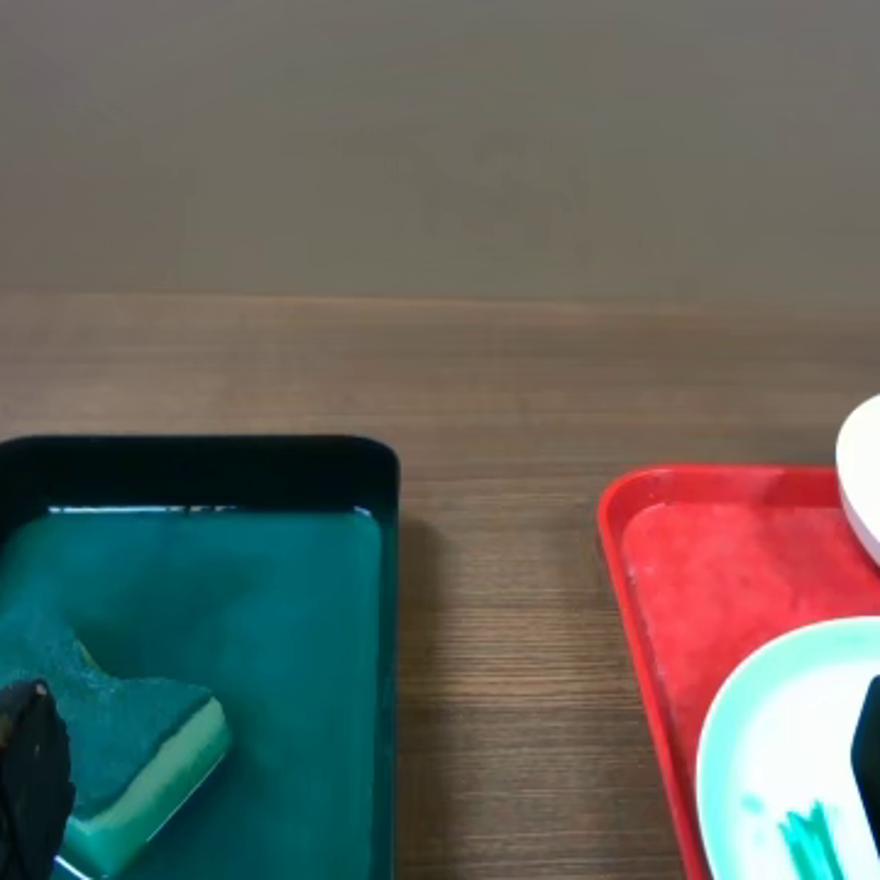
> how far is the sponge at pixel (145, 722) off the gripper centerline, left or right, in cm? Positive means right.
-9.6
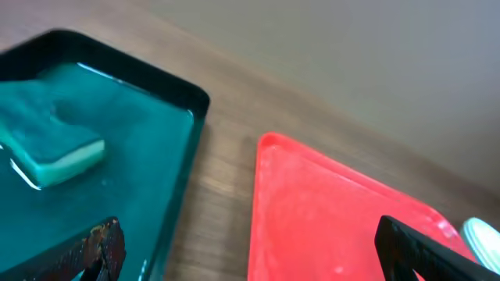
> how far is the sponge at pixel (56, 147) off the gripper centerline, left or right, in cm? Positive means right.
-15.0
